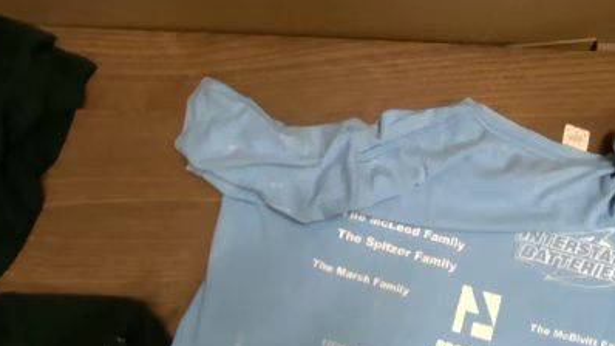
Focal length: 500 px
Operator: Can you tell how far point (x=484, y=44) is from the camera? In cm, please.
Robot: It's roughly 51.2 centimetres from the lens.
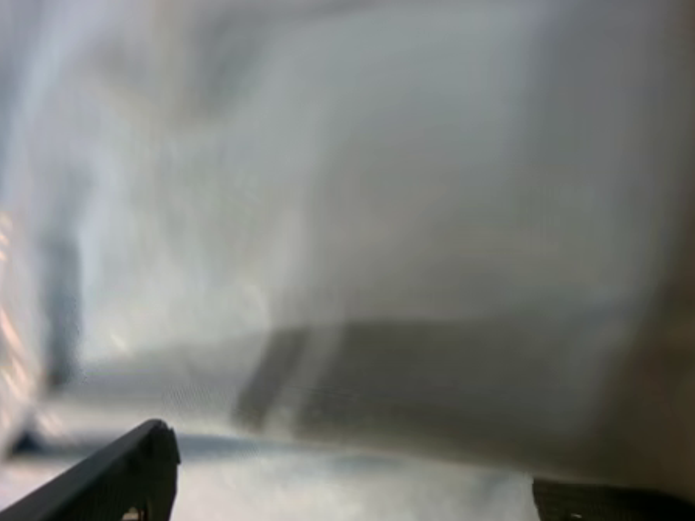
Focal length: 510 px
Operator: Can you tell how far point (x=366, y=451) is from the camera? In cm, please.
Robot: It's roughly 12.0 centimetres from the lens.
